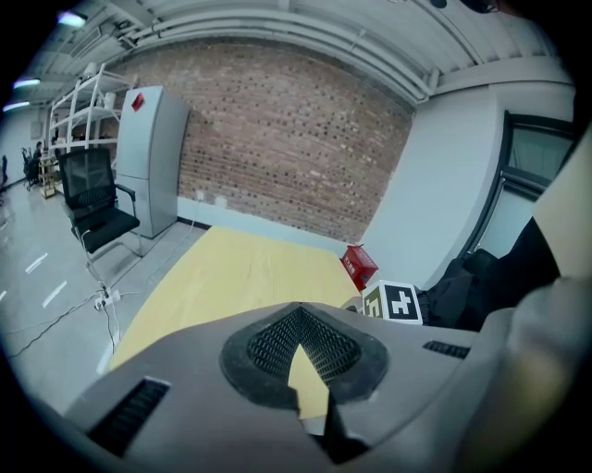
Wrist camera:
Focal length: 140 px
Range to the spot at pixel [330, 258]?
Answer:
0.62 meters.
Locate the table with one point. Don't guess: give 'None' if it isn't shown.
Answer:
[232, 278]
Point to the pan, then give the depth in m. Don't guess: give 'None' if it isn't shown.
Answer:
None
